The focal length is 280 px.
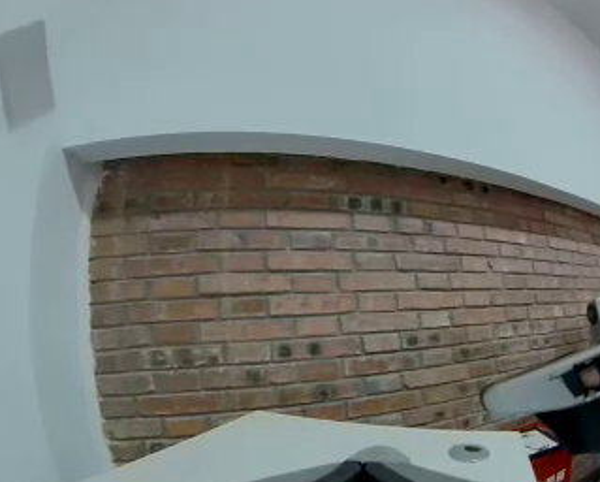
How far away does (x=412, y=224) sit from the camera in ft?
2.793

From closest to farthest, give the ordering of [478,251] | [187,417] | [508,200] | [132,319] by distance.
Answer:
[187,417] < [132,319] < [478,251] < [508,200]

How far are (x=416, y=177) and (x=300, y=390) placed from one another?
0.750 metres

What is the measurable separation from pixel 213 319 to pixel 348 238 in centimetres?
42.5

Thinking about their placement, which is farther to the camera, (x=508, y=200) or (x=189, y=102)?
(x=508, y=200)

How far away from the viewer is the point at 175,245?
29.70 inches

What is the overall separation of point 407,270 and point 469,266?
240 mm

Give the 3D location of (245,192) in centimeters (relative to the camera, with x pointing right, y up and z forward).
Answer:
(-14.9, 13.2, 81.7)

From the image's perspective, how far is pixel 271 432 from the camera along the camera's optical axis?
495mm

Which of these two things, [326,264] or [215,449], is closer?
[215,449]

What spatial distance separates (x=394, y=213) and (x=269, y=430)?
688 millimetres

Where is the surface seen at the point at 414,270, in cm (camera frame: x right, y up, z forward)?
(34.1, -7.7, 80.7)

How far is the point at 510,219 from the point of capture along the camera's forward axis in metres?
0.921

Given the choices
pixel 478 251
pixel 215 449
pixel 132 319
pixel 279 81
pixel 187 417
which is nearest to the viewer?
pixel 215 449

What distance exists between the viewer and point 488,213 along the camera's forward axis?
2.984 feet

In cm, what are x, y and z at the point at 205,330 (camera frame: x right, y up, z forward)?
(-24.4, -21.4, 69.7)

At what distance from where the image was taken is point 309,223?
2.664 feet

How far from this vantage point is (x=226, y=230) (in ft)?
2.561

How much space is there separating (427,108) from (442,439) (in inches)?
34.84

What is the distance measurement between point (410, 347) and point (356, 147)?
57.9 centimetres

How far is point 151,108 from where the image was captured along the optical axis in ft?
2.275

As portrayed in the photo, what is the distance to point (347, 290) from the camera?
76.5 cm

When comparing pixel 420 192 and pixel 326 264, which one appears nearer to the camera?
pixel 326 264
